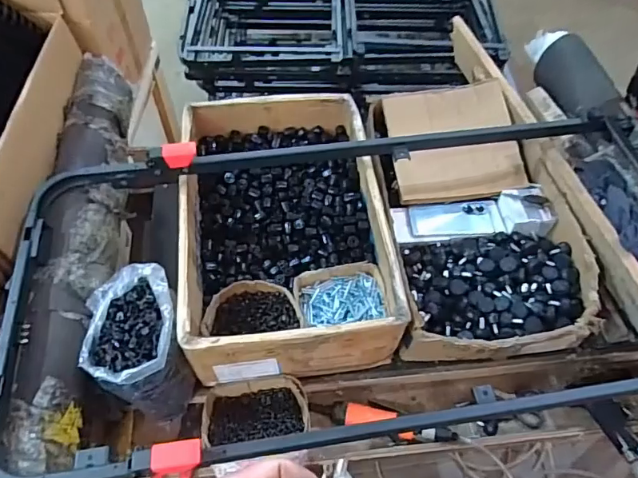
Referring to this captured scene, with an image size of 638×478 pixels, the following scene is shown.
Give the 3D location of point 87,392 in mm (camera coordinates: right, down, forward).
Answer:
(-338, 224, 706)

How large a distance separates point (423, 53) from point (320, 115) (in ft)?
4.517

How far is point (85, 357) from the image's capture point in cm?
68.9

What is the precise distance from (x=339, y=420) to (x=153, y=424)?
12.58 inches

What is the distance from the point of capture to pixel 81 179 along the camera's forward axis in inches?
32.89

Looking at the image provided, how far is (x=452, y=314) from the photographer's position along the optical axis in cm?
82.2

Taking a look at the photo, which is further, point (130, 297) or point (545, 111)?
point (545, 111)

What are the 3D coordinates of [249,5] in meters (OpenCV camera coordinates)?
(-0.276, -0.931, 1.928)

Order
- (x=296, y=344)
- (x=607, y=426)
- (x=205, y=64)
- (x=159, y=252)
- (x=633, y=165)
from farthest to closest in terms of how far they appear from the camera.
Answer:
(x=205, y=64) > (x=159, y=252) > (x=633, y=165) > (x=607, y=426) > (x=296, y=344)

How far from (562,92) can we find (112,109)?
967 mm

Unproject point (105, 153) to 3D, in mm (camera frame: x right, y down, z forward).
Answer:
(-393, -158, 888)

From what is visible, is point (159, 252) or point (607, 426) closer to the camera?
point (607, 426)

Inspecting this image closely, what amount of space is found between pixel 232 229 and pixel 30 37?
516mm

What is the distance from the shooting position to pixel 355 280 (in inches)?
34.91

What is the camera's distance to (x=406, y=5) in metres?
1.981

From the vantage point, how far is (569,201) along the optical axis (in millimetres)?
898

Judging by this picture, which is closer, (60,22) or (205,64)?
(60,22)

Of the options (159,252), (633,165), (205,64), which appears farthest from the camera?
(205,64)

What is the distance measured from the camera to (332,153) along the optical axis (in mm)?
971

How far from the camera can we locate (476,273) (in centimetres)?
85.6

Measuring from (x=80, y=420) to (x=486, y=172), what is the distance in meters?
0.825

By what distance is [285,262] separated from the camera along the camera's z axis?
0.932m

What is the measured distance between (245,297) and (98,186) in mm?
322
